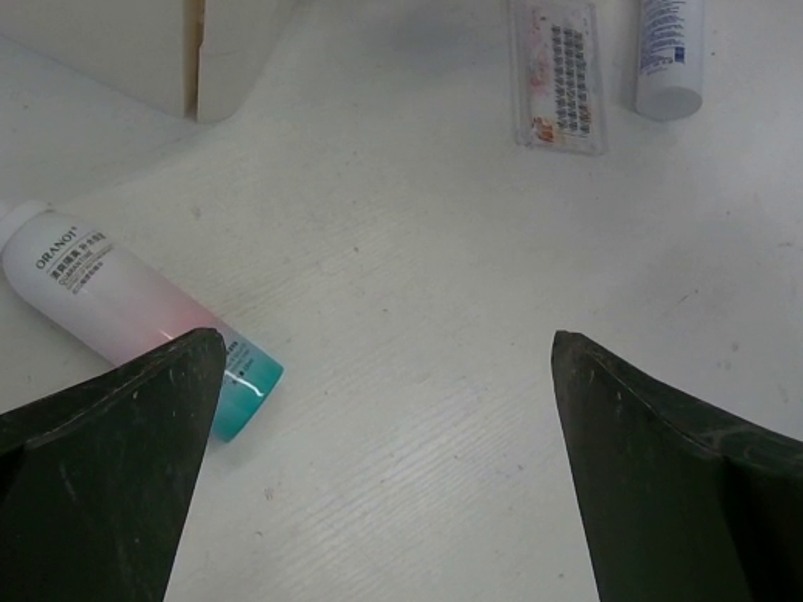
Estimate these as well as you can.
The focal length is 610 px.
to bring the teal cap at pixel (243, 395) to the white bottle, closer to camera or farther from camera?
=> farther
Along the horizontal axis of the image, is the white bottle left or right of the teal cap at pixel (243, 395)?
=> right
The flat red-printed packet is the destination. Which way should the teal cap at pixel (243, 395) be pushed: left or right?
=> right
